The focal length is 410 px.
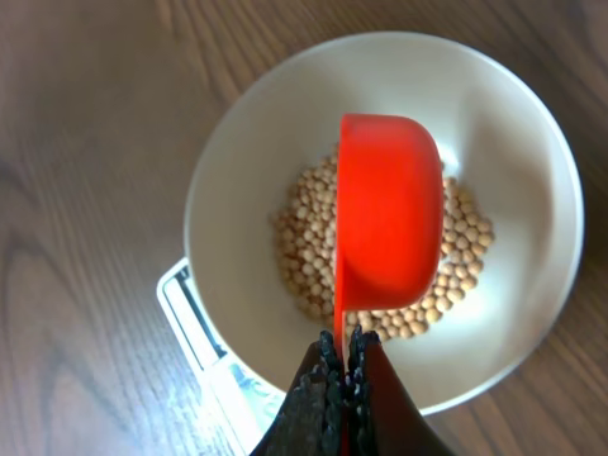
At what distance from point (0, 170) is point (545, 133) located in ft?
1.445

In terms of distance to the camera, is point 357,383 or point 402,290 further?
point 402,290

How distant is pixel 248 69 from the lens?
1.096 ft

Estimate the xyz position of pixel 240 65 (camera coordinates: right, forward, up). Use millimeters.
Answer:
(-51, 338, 133)

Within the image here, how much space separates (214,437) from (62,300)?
0.166m

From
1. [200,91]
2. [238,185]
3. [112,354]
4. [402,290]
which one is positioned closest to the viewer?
[402,290]

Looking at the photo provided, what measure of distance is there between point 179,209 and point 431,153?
0.815ft

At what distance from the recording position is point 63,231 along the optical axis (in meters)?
0.352

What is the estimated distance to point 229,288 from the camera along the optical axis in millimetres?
201

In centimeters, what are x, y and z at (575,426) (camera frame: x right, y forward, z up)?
(14.8, 21.3, -10.8)

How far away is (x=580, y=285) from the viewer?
227 mm

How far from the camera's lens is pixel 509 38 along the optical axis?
0.897 ft

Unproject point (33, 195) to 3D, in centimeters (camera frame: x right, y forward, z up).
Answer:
(-23.4, 37.2, 2.8)

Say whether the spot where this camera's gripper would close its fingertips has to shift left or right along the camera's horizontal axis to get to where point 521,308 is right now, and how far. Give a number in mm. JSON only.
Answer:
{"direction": "right", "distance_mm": 83}

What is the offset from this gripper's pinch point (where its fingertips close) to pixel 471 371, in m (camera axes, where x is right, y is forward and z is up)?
(0.059, 0.061, -0.022)

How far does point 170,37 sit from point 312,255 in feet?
0.853

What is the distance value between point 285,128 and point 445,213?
0.099m

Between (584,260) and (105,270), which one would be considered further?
(105,270)

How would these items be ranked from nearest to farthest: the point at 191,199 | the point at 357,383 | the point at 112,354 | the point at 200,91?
the point at 357,383 → the point at 191,199 → the point at 112,354 → the point at 200,91

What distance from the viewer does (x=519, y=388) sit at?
0.738ft

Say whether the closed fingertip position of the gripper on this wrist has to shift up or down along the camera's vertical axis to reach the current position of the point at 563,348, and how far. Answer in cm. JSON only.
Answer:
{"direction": "down", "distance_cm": 3.4}

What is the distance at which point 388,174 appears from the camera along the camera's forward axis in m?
0.104

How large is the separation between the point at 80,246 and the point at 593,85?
0.392m

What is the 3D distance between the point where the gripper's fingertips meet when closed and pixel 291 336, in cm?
11.1

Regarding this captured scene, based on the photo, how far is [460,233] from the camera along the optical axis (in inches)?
8.44

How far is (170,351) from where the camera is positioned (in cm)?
29.7

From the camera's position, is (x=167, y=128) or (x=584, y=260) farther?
(x=167, y=128)
